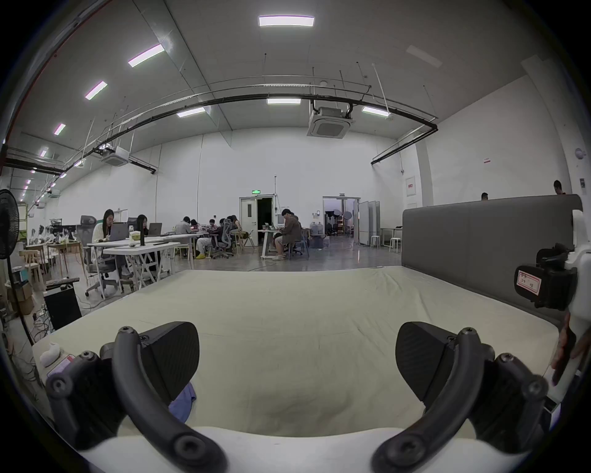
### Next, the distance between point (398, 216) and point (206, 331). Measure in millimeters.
Estimated: 9010mm.

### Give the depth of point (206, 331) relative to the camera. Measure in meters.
Somewhere near 0.524m.

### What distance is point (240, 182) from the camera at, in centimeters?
Looks like 694.9cm.

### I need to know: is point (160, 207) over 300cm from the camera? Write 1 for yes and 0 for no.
1

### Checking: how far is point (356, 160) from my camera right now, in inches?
About 286.9in from the camera.

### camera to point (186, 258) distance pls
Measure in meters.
4.505m from the camera.

